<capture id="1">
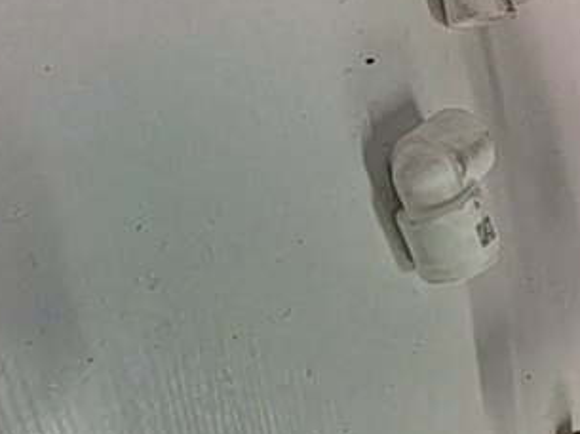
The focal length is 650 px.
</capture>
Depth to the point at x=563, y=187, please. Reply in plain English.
35.8 centimetres or so.
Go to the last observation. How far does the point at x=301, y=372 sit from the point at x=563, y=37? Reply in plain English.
approx 28.2 centimetres
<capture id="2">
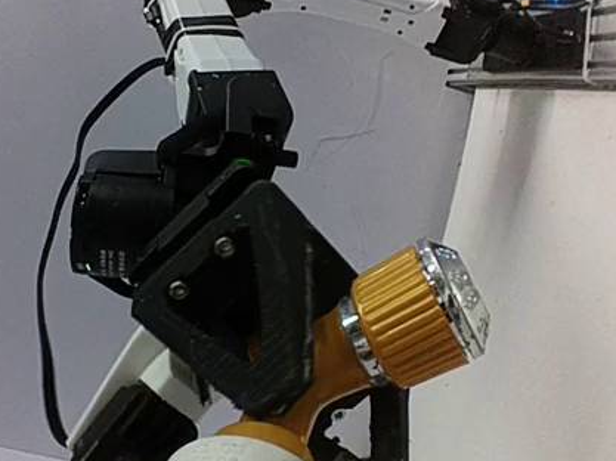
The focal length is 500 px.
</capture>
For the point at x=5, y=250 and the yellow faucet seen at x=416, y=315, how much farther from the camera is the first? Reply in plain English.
Roughly 52.4 centimetres farther from the camera.
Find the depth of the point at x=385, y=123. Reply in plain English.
That's 74.5 centimetres.
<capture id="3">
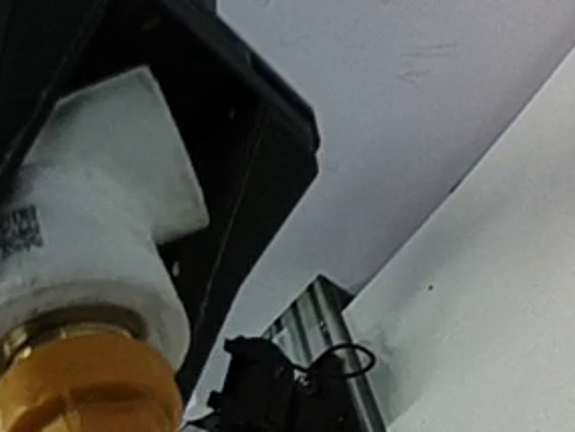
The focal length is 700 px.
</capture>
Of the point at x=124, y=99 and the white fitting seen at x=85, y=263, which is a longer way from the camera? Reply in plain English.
The more distant is the point at x=124, y=99.
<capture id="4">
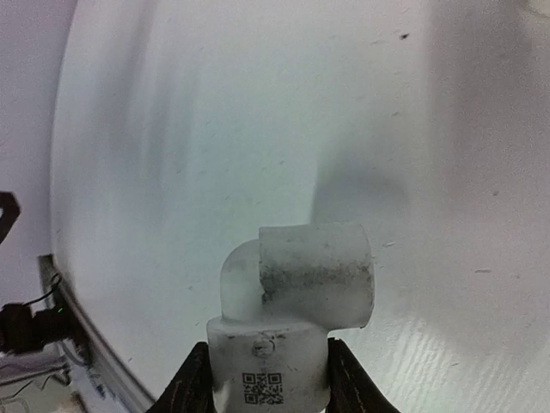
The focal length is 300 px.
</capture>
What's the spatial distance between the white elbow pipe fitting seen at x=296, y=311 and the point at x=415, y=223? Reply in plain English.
The distance is about 6.7 centimetres.
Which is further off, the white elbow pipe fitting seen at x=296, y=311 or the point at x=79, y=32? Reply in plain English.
My answer is the point at x=79, y=32.
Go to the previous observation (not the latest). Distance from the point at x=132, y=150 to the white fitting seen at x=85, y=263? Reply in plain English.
It comes to 3.1 centimetres.
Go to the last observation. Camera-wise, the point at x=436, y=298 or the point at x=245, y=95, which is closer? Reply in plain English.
Pretty sure it's the point at x=436, y=298.
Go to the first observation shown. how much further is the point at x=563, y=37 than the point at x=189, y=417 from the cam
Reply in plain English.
Approximately 17.6 centimetres.
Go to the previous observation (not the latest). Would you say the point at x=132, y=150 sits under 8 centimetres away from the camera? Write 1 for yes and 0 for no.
0
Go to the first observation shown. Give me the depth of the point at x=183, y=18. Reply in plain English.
About 21.2 centimetres from the camera.
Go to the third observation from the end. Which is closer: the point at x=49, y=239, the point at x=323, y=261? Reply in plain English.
The point at x=323, y=261 is closest.
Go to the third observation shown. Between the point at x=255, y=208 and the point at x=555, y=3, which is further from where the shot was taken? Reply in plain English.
That would be the point at x=555, y=3.
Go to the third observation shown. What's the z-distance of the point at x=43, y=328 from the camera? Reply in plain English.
9.2 centimetres.
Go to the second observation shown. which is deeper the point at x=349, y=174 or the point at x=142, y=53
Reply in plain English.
My answer is the point at x=349, y=174.
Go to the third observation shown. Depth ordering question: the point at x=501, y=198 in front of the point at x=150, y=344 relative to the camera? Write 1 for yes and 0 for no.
0
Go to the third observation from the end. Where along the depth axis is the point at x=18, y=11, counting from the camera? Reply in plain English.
Approximately 58.1 centimetres.
